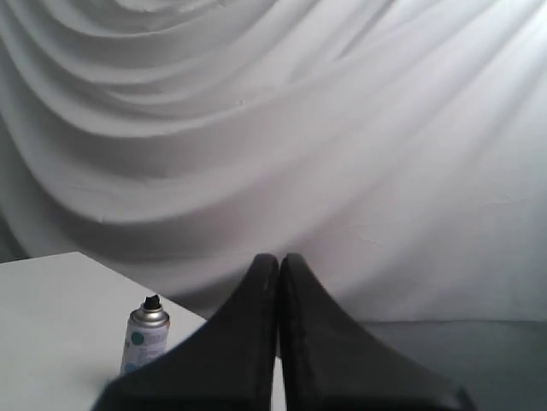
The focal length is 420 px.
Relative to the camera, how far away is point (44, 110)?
1.445m

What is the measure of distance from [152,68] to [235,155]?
0.375 meters

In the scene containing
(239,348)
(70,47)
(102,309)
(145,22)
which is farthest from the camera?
(70,47)

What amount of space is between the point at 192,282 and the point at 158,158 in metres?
0.364

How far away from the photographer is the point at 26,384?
2.012 feet

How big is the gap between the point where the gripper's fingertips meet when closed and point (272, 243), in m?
0.950

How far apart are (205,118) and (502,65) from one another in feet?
2.270

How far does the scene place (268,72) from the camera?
1026 millimetres

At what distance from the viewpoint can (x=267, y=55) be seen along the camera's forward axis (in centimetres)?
102.2

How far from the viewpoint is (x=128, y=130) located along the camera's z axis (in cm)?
125.7

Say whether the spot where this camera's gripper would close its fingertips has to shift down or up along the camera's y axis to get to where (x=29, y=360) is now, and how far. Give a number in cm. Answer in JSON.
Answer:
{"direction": "down", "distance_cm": 23.5}

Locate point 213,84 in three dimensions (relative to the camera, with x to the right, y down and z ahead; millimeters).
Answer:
(-157, -274, 1108)

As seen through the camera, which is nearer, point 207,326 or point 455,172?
point 207,326

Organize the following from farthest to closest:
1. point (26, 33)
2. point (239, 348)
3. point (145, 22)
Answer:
point (26, 33) > point (145, 22) > point (239, 348)

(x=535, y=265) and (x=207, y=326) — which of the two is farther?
(x=535, y=265)

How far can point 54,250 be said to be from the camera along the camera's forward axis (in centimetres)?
148.9

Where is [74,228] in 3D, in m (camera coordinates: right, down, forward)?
(-0.663, 0.132, 1.421)

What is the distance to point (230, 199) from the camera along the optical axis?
110.6cm

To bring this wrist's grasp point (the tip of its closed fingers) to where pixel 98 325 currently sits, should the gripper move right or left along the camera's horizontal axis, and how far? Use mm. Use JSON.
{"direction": "left", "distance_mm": 331}

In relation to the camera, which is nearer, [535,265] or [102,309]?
[535,265]

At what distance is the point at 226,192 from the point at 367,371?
1.059 metres

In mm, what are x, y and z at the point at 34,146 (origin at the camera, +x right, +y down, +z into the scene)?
(-838, -147, 1496)

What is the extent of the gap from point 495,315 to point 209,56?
0.889 meters

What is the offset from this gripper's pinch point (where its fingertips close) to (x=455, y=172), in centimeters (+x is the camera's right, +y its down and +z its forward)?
(36.2, -6.6, 72.7)

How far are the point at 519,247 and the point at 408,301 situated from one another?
0.806ft

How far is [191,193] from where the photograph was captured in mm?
1166

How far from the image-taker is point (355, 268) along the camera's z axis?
969 millimetres
